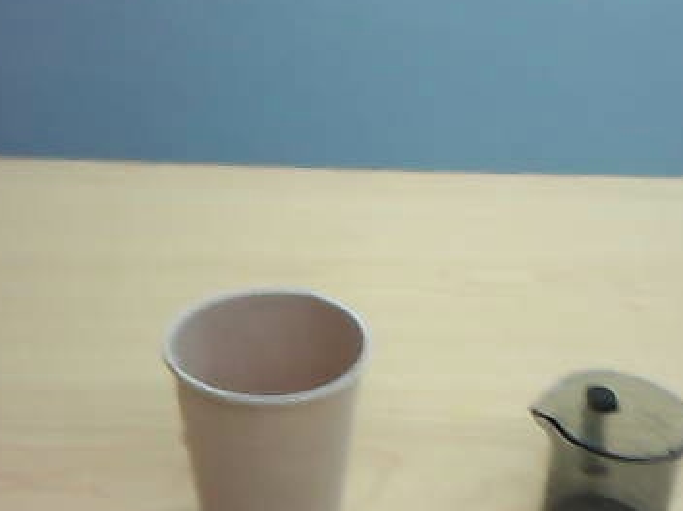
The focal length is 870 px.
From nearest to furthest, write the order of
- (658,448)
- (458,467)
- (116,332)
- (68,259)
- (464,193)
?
(658,448) → (458,467) → (116,332) → (68,259) → (464,193)

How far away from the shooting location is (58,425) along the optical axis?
42.5 centimetres

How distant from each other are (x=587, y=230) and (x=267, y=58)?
0.988m

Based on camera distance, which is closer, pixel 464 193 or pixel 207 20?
pixel 464 193

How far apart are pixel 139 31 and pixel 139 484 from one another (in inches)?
47.91

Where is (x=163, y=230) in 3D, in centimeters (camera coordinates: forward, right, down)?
(62.1, -12.3, -1.7)

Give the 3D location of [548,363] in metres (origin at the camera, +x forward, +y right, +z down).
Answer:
(0.477, 0.115, 0.060)

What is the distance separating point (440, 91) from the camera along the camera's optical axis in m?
1.583

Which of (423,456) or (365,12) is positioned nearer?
(423,456)

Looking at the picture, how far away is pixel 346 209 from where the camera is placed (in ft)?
2.171

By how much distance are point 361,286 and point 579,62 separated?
1189mm

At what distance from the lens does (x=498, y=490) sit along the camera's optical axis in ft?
1.265

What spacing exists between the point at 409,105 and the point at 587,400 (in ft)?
4.194

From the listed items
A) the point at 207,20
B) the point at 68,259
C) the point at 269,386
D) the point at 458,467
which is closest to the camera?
the point at 269,386

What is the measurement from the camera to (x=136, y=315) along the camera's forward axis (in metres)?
0.516

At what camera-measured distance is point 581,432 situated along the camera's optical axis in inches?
13.54

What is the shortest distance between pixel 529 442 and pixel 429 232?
0.790ft

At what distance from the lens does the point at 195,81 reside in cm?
152.9

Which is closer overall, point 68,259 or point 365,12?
point 68,259

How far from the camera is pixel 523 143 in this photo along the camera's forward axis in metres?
1.652

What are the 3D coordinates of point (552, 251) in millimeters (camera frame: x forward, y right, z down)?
(604, 148, -3)

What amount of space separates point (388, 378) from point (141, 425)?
0.412 ft

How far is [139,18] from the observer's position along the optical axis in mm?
1475
